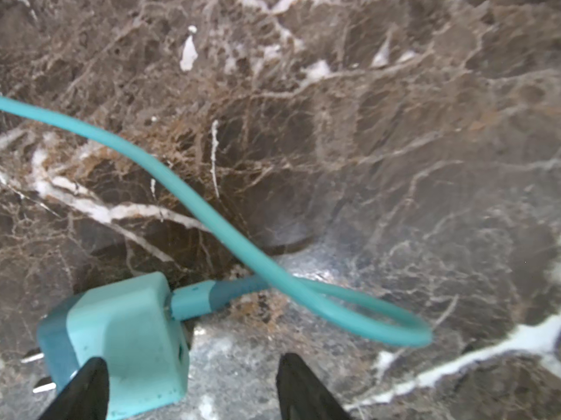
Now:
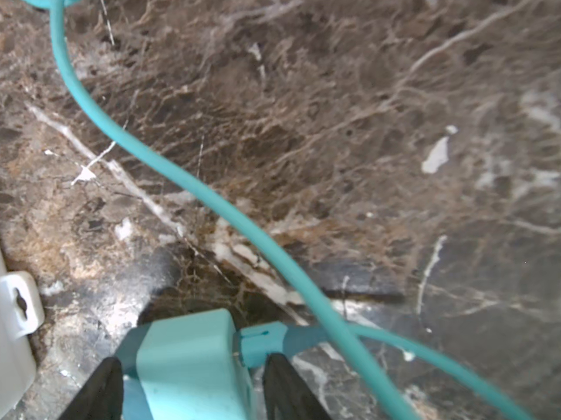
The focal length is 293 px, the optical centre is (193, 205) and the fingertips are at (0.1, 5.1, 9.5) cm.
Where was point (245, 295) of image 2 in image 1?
[74, 224]
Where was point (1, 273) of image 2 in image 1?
out of view
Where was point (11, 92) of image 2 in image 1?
out of view
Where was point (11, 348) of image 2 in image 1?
out of view
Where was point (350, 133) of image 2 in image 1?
[118, 51]
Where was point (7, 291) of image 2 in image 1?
out of view
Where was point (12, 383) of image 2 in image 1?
out of view
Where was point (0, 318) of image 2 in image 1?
out of view
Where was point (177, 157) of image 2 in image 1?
out of view
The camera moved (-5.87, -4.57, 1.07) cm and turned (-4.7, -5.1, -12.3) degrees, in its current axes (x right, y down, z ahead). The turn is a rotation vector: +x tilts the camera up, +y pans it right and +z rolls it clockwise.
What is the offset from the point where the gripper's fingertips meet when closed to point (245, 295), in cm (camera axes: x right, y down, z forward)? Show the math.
Same point in image 1: (74, 224)
Lens distortion: small
Without the rotation = (74, 224) rotated by (4.7, 5.1, 12.3) degrees = (104, 178)
Parallax in x = 104 - 245 = -141 px
Pixels from centre = 104 - 193 = -89 px
Depth = (focal length · move right - pixels from centre · move ahead) / parallax = (293 · (-5.87) - (-89) · 1.07) / (-141) = (-1719.91 - (-95.23)) / (-141) = -1624.68 / (-141) = 11.5 cm
Right of the camera ≈ 2.0 cm
Down from the camera ≈ 3.3 cm
Offset = (right, down, depth) - fingertips = (2.0, 3.3, 11.5) - (0.1, 5.1, 9.5) = (1.9, -1.8, 2.0) cm
Is that point where the fingertips would close? no
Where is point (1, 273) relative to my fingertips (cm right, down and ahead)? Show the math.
Same point in image 1: out of view, so can't triangulate
Depth by eye ≈ 12.9 cm
Right of the camera ≈ -8.5 cm
Down from the camera ≈ 2.8 cm
Offset = (right, down, depth) - fingertips = (-8.5, 2.8, 12.9) - (0.1, 5.1, 9.5) = (-8.6, -2.3, 3.4) cm
Is that point where the fingertips would close? no
